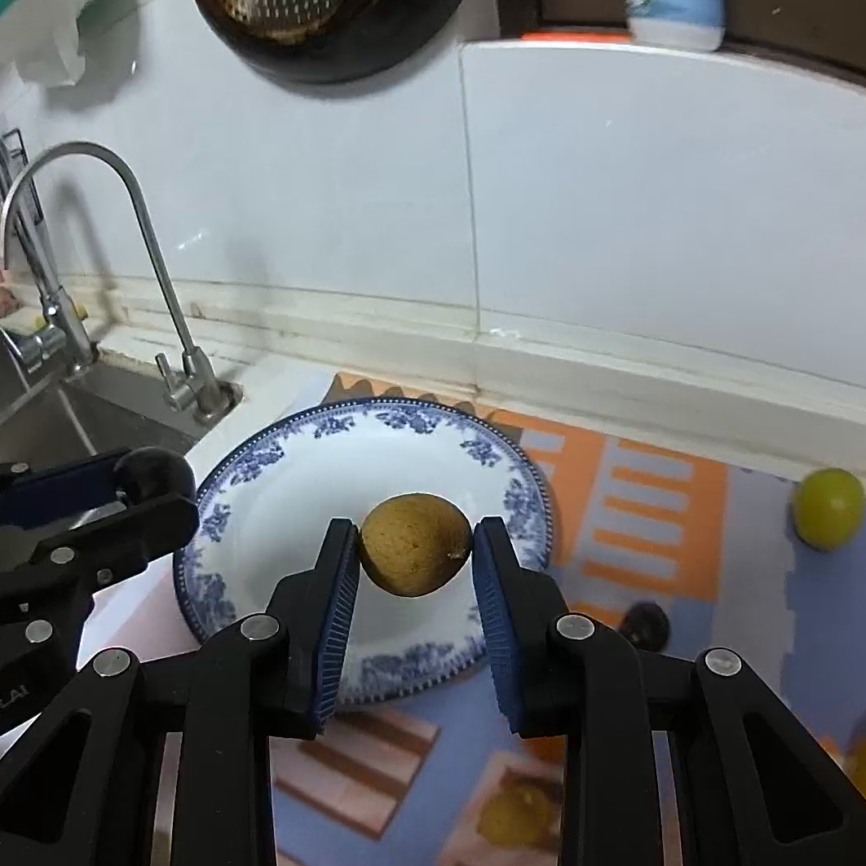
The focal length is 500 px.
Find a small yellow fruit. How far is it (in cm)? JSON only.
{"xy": [414, 548], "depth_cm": 11.0}
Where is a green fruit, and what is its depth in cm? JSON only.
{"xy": [831, 497], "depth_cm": 20.4}
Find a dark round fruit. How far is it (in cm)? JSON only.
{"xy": [645, 625], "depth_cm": 19.4}
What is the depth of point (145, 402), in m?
0.452
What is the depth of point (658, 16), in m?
0.192
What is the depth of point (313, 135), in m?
0.325
